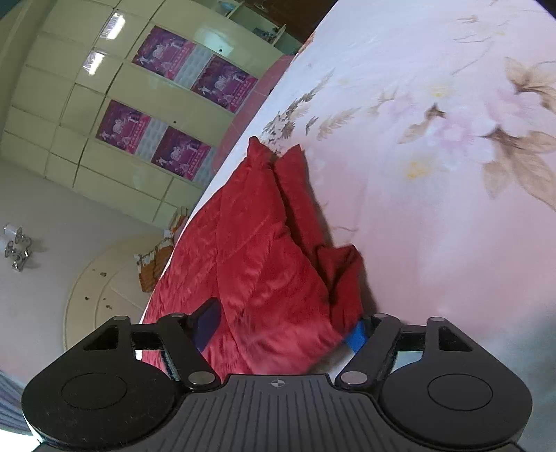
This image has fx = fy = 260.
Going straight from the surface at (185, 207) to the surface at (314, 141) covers 220.1cm.
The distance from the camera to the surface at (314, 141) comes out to 26.5cm.
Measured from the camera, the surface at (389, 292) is 14.0cm away.
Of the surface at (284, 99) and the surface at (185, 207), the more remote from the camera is the surface at (185, 207).
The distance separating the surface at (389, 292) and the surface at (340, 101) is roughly 21.4cm.
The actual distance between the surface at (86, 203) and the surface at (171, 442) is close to 249.1cm.
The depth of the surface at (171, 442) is 3.7cm.
